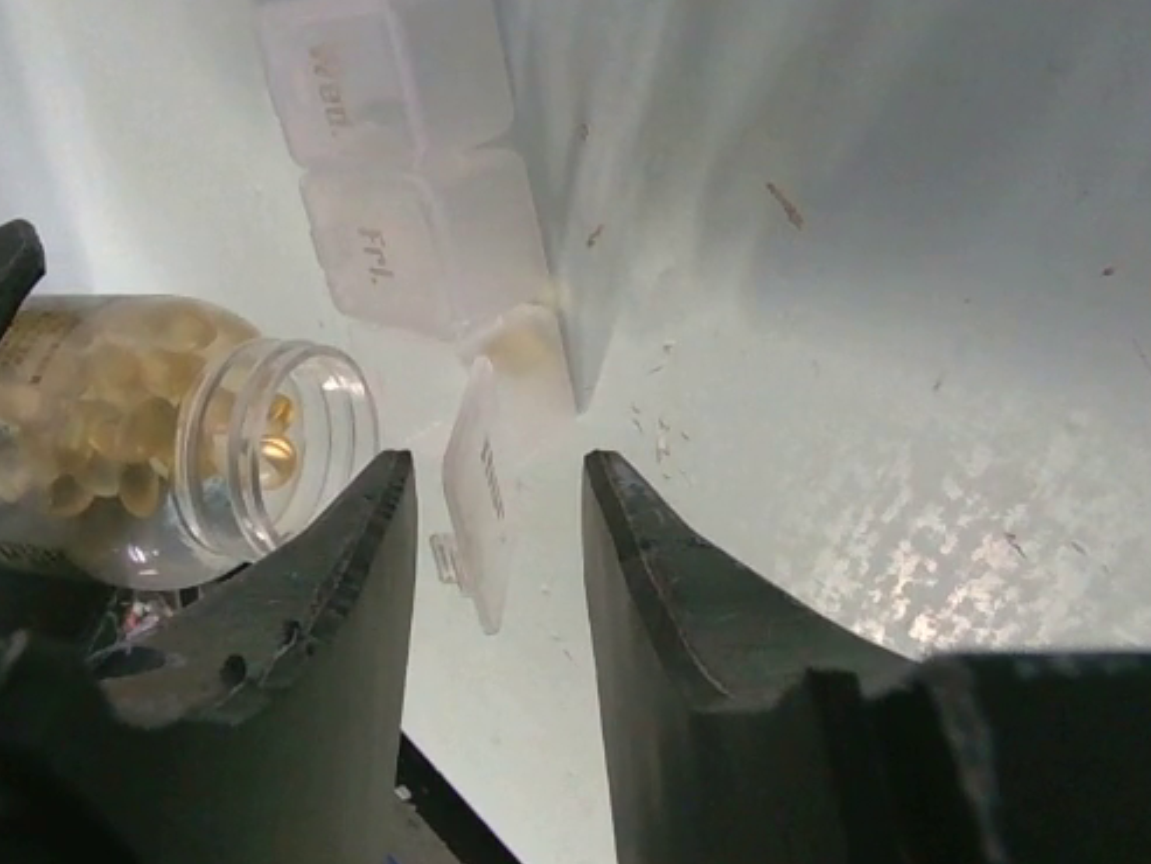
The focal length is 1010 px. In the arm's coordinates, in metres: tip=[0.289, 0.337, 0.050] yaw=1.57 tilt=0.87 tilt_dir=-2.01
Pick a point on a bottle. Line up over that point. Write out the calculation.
Bottle: at (148, 442)
Where the gripper would land: (649, 380)
Gap right in the picture ~ -0.043 m
Gap up in the picture ~ 0.000 m
Picture right, in the arm's axes = (cos(yaw), sin(yaw)) = (cos(1.57), sin(1.57)) = (0.001, 1.000)
Picture up, in the arm's axes = (-sin(yaw), cos(yaw)) = (-1.000, 0.001)
Move = gap right * picture right + gap up * picture up = -0.043 * (0.001, 1.000) + 0.000 * (-1.000, 0.001) = (0.000, -0.043) m
Goal = tip + move = (0.289, 0.337) + (0.000, -0.043) = (0.289, 0.294) m
Distance to move = sqrt(0.000**2 + (-0.043)**2) = 0.043 m
Lined up already (within 0.02 m)? 0.043 >= 0.02, so no
